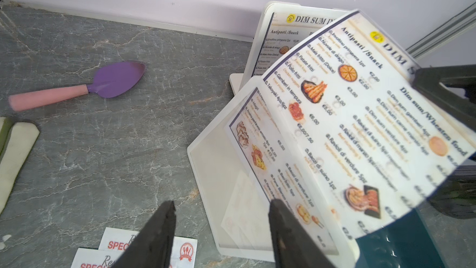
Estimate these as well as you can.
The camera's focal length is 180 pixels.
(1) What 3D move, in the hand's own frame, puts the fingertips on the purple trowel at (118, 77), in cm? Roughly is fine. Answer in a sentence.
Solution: The fingertips will meet the purple trowel at (118, 77) after a gripper-frame move of 21 cm to the left, 3 cm down and 30 cm forward.
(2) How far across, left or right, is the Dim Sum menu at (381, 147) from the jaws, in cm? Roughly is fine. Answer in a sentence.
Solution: The TCP must translate sideways to align with the Dim Sum menu at (381, 147), by 13 cm to the right.
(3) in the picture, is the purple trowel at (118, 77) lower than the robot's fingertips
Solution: No.
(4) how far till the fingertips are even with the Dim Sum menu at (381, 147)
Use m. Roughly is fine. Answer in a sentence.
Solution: The axial distance from the jaws to the Dim Sum menu at (381, 147) is 0.05 m.
